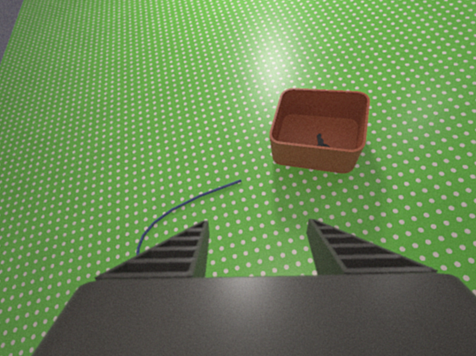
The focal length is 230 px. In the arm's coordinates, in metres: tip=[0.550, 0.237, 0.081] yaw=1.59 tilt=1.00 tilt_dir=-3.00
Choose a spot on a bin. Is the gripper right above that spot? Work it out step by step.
Bin: at (324, 119)
Spot straight below the gripper: (276, 268)
Error right in the picture ~ 0.091 m
Error up in the picture ~ 0.219 m
Picture right, in the arm's axes = (cos(yaw), sin(yaw)) = (cos(1.59), sin(1.59)) = (-0.019, 1.000)
Picture up, in the arm's axes = (-sin(yaw), cos(yaw)) = (-1.000, -0.019)
Move = error right * picture right + error up * picture up = 0.091 * (-0.019, 1.000) + 0.219 * (-1.000, -0.019) = (-0.221, 0.087) m
Target = tip + move = (0.550, 0.237) + (-0.221, 0.087) = (0.329, 0.324) m
Distance to move = sqrt((-0.221)**2 + 0.087**2) = 0.238 m
Lined up (within 0.02 m)? 0.238 >= 0.02, so no
